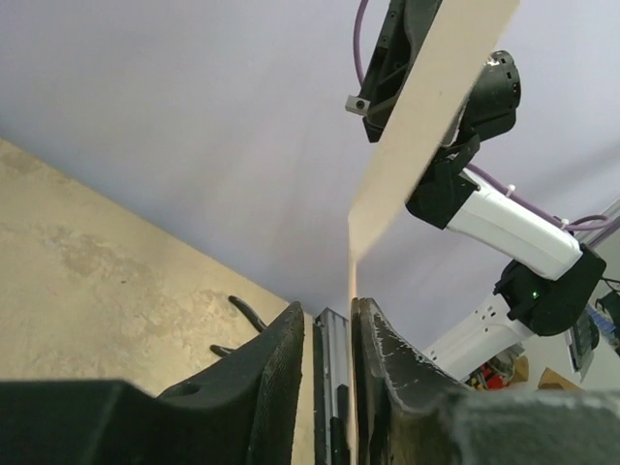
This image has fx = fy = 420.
Seen from the camera, the spot at pixel (285,350) lies at a depth of ten centimetres.
The depth of the spot at pixel (202,331) is sixty-five centimetres.
The spot at pixel (227,312) sits seventy-two centimetres from the camera.
Taking depth into account, the spot at pixel (355,89) and the spot at pixel (321,118) are seven centimetres apart.
The scene depth at the spot at pixel (349,139) is seventy-two centimetres.
The distance between the lens and the spot at pixel (177,124) is seventy-two centimetres.
